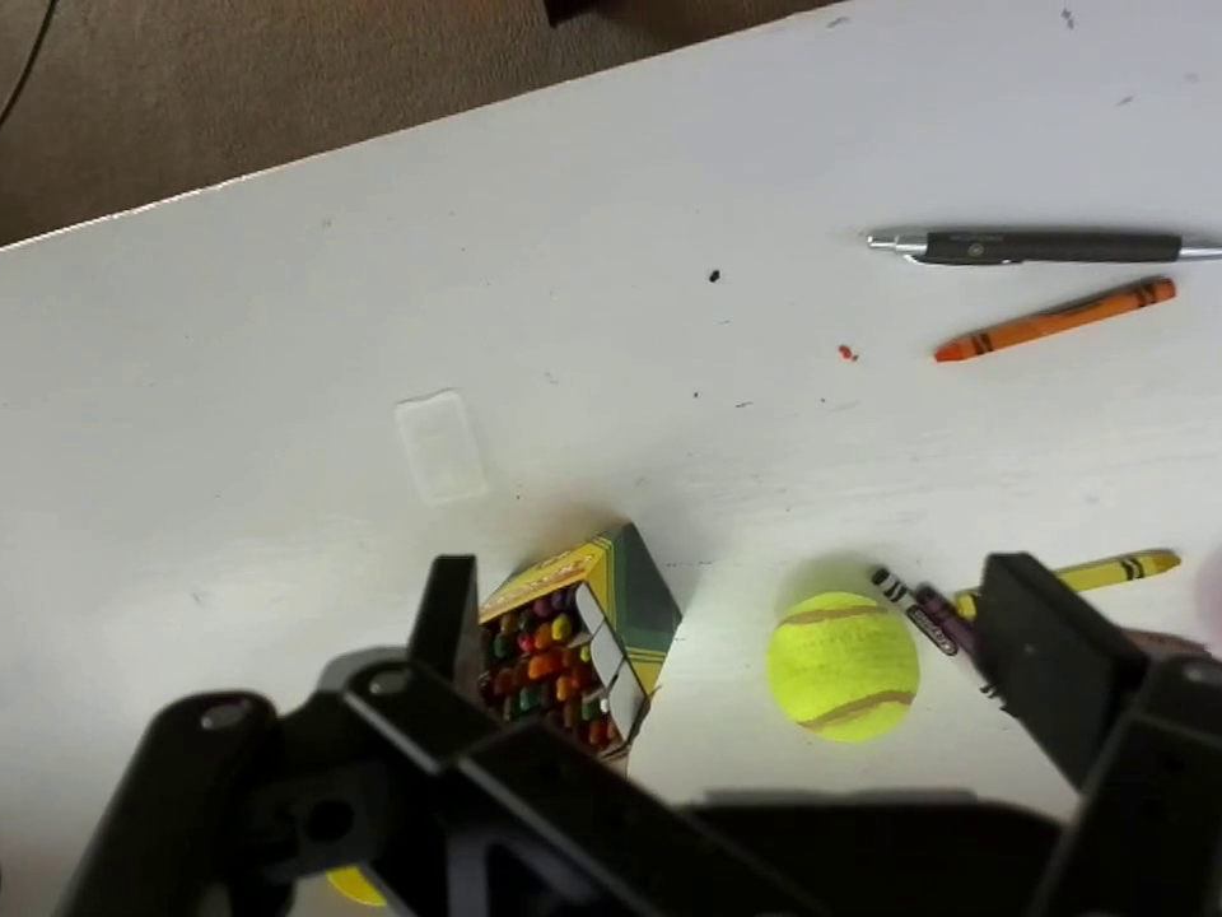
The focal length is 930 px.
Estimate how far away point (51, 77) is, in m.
1.604
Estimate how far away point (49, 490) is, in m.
0.556
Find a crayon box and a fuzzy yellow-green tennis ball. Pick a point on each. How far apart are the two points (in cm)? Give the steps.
Crayon box: at (581, 615), depth ≈ 37.1 cm
Fuzzy yellow-green tennis ball: at (840, 657), depth ≈ 39.7 cm
Difference across the image ≈ 11.3 cm
Depth difference = 39.7 − 37.1 = 2.6 cm
Distance = √(difference across the image² + depth difference²) = √(11.3² + 2.6²) = 11.6 cm
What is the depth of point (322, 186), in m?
0.461
